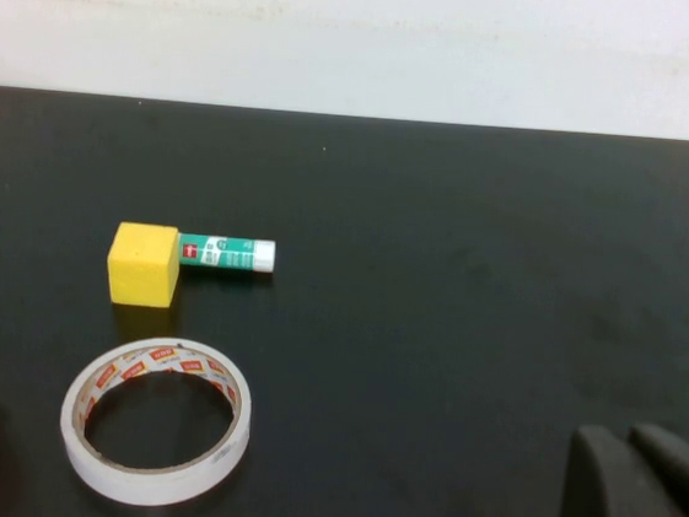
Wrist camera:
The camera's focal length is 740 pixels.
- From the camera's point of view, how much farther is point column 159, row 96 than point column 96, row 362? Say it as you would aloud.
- Twelve inches
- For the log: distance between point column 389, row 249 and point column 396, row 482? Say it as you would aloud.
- Eight inches
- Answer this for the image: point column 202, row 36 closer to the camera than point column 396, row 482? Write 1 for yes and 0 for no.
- 0
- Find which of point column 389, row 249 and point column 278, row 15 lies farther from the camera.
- Point column 278, row 15
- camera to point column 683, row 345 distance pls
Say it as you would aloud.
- Twenty inches
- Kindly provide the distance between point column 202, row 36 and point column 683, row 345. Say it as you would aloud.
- Eighteen inches
